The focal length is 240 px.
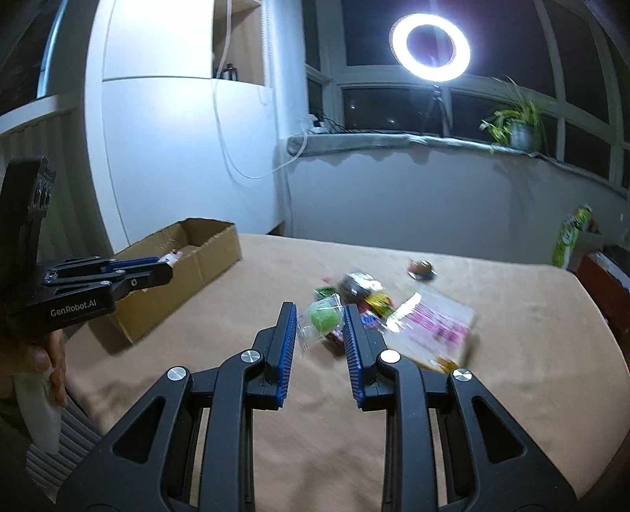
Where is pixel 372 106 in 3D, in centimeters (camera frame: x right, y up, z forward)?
(35.3, 89.8, 131.0)

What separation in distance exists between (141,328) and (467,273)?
473 millimetres

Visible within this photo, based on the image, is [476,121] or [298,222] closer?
[298,222]

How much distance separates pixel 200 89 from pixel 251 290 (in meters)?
0.50

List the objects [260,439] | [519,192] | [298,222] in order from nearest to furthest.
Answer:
[260,439]
[519,192]
[298,222]

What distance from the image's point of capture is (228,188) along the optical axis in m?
0.63

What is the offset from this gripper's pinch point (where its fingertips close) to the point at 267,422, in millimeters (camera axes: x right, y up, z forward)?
(-42, -106, 30)

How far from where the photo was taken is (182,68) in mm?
375

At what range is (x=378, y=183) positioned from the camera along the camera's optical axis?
764 mm

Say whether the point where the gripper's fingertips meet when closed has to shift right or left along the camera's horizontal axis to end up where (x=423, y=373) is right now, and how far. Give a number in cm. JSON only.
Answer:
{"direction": "right", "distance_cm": 3.6}

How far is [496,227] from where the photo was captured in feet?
2.19

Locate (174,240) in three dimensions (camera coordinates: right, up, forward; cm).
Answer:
(-29.4, 1.9, 44.2)

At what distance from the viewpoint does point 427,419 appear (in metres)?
0.05

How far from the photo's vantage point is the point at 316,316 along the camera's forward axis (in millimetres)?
117

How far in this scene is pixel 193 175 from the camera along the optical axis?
1.645 feet

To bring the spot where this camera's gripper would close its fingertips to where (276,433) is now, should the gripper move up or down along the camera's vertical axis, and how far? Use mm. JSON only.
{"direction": "down", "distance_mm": 110}

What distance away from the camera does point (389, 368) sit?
72 millimetres

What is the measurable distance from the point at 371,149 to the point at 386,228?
0.899 feet

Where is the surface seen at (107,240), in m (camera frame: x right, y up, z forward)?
(-0.374, 0.016, 0.314)

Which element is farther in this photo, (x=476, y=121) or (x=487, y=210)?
(x=476, y=121)

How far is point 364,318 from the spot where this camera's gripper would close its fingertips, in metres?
0.13

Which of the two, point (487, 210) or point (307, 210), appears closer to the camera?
point (487, 210)

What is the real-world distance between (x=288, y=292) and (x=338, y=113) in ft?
4.63

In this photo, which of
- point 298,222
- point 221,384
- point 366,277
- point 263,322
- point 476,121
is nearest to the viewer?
point 221,384

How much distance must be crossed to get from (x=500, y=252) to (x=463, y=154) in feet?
1.23

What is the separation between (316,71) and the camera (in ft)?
3.44

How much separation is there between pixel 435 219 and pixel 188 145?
0.76m
